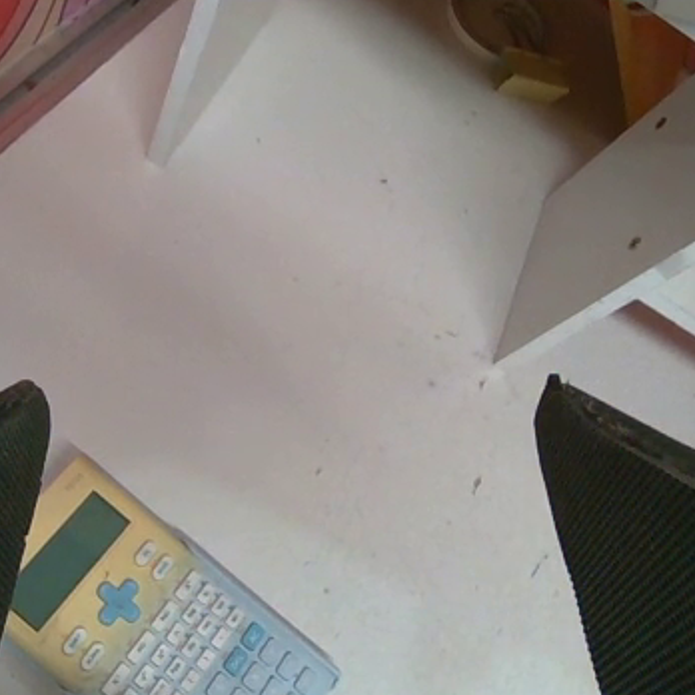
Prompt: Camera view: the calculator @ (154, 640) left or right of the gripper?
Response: left

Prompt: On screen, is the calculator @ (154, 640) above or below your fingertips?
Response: below

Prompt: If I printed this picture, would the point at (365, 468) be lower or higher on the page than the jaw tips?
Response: lower

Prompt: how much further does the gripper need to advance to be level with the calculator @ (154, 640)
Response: 2.4 centimetres

